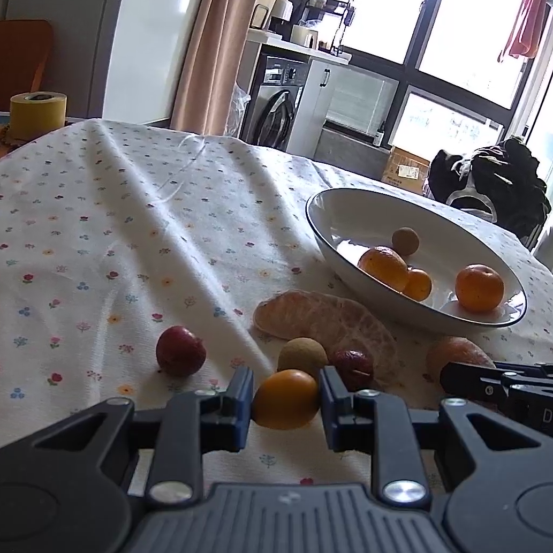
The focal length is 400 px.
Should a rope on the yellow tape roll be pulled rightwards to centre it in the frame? yes
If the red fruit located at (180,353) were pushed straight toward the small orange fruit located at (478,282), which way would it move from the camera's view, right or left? right
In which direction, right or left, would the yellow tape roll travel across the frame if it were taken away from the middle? left
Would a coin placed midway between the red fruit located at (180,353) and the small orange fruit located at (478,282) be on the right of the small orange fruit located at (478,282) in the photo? no
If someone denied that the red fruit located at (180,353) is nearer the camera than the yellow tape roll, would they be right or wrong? wrong
